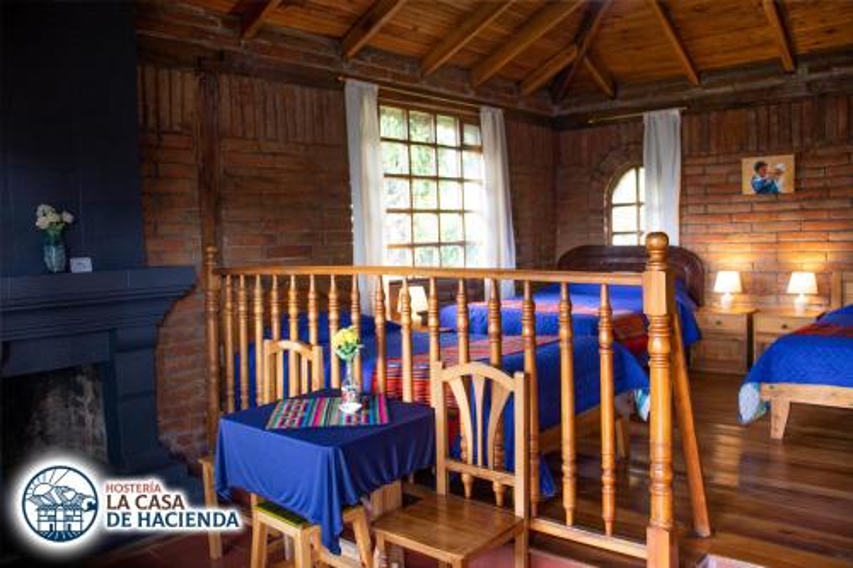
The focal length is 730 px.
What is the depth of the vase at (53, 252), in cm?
360.5
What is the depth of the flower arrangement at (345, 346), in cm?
301.4
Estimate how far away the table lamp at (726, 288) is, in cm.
663.7
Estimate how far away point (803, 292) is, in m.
6.25
